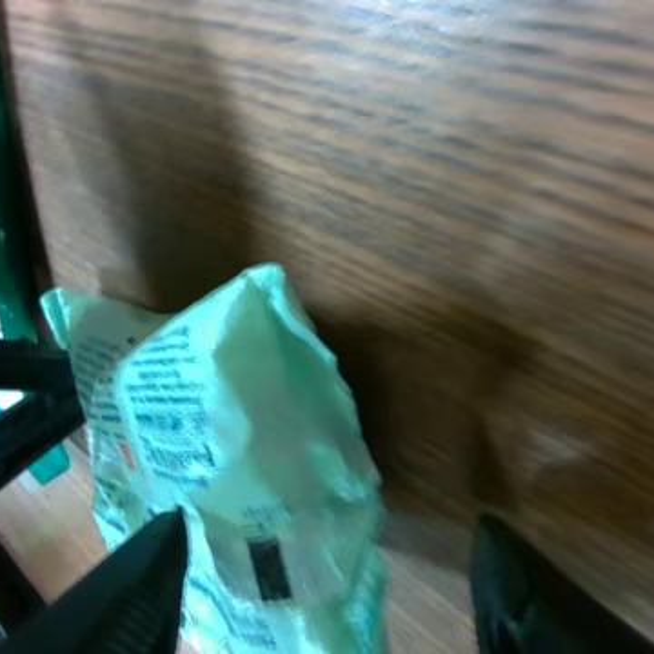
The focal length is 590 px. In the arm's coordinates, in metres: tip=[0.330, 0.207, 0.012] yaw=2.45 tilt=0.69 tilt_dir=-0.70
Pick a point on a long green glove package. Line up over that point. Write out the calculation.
Long green glove package: at (215, 393)
Where the gripper would land: (354, 518)
Offset right in the image ~ -0.022 m
Offset up in the image ~ 0.019 m
Image right, in the arm's axes = (cos(yaw), sin(yaw)) = (cos(2.45), sin(2.45)) = (-0.770, 0.638)
Image up, in the arm's axes = (-sin(yaw), cos(yaw)) = (-0.638, -0.770)
Move = offset right * image right + offset up * image up = -0.022 * (-0.770, 0.638) + 0.019 * (-0.638, -0.770) = (0.005, -0.029) m
New position = tip + move = (0.330, 0.207) + (0.005, -0.029) = (0.335, 0.178) m
Length of the move = sqrt(0.005**2 + (-0.029)**2) = 0.029 m
Already lined up (within 0.02 m)? 0.029 >= 0.02, so no
